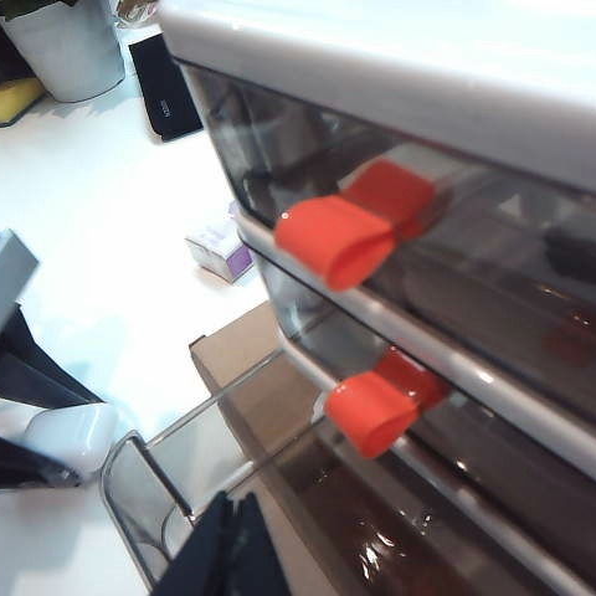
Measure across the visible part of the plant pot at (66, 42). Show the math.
Physical span ≈ 13.0 cm
Edges: (27, 61), (115, 39)
Span in pixels = √((115 - 27)² + (61 - 39)²) = 91 px
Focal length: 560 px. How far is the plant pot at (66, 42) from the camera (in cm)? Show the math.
Distance from the camera = focal length × physical span / span in pixels = 560 × 13.0 / 91 = 80.0 cm
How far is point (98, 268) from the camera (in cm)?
50.8
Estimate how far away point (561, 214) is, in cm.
6.5
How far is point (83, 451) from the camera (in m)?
0.323
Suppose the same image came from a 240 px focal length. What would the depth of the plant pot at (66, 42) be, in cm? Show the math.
Distance from the camera = focal length × physical span / span in pixels = 240 × 13.0 / 91 = 34.3 cm
